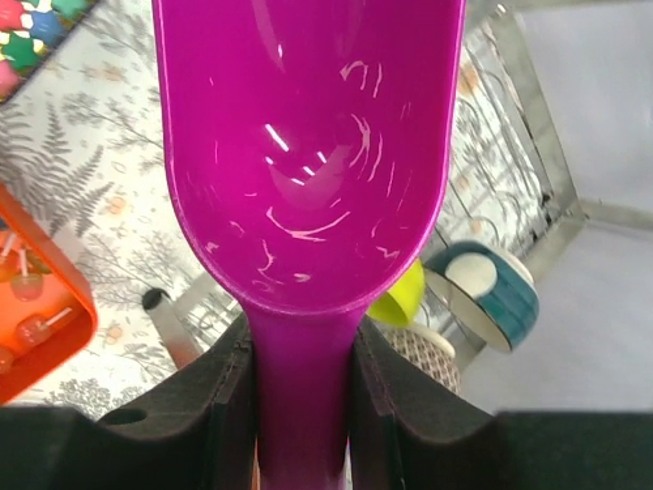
<question>Which is closest to the camera between the surface at (129, 284) and the surface at (583, 226)?
A) the surface at (129, 284)
B) the surface at (583, 226)</question>
<answer>A</answer>
<question>What's the extra depth of the surface at (581, 118) beyond the surface at (404, 250)?
A) 44.0cm
B) 128.9cm
C) 75.3cm</question>
<answer>A</answer>
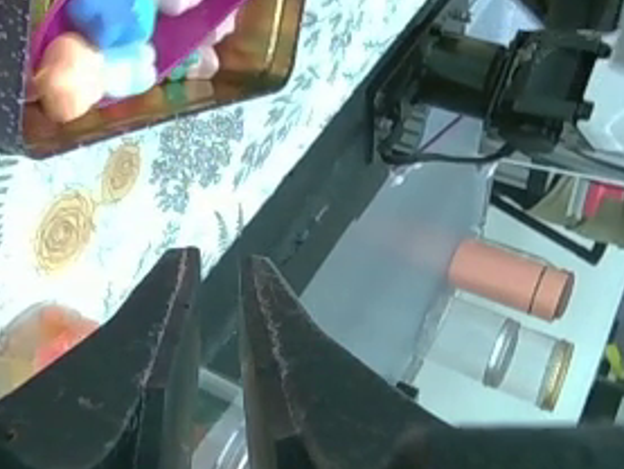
<question>Which is closest to the camera between the surface at (120, 255) and the surface at (147, 440)?
A) the surface at (147, 440)
B) the surface at (120, 255)</question>
<answer>A</answer>
<question>What's the extra depth of the surface at (589, 102) beyond the surface at (280, 138)?
A) 24.4cm
B) 49.7cm
C) 12.0cm
D) 101.2cm</question>
<answer>C</answer>
